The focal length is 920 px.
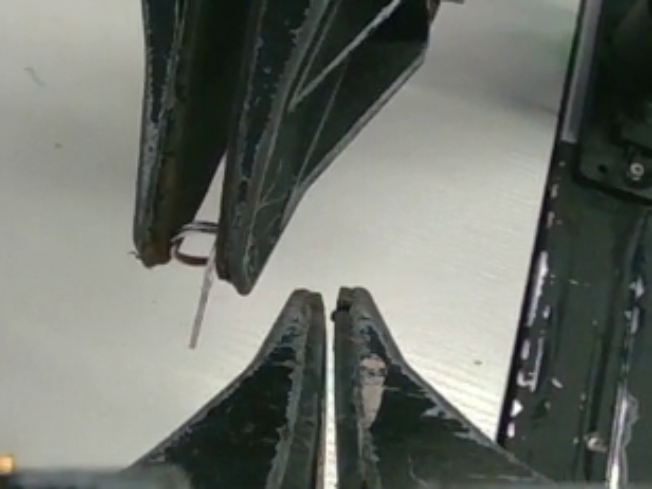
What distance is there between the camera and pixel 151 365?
1.577ft

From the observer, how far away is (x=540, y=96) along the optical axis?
580 millimetres

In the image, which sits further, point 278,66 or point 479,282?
point 479,282

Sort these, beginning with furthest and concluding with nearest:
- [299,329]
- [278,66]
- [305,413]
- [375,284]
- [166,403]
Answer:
[375,284] > [166,403] > [278,66] > [299,329] > [305,413]

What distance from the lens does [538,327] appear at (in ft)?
1.72

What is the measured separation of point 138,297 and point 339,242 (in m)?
0.12

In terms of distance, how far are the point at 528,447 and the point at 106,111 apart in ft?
0.99

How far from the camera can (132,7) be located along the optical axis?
551mm

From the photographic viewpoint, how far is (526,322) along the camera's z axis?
525 millimetres

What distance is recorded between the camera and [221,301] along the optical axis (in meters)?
0.50

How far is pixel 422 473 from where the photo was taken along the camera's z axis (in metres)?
0.08

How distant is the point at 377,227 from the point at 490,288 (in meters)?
0.07

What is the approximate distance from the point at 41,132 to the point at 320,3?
14.96 inches

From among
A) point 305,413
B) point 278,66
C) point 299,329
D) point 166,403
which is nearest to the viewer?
point 305,413

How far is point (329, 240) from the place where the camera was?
1.712ft

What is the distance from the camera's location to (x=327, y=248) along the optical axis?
0.52 metres

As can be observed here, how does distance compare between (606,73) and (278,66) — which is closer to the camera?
(278,66)

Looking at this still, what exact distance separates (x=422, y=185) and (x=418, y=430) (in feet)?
1.51

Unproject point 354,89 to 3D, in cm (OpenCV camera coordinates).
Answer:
(0.7, -3.5, 20.7)

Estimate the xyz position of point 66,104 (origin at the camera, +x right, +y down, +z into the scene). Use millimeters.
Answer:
(-148, -80, 522)

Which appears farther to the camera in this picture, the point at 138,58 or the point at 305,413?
the point at 138,58

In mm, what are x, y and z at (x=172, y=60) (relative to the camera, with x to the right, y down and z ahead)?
(-30, -36, 176)
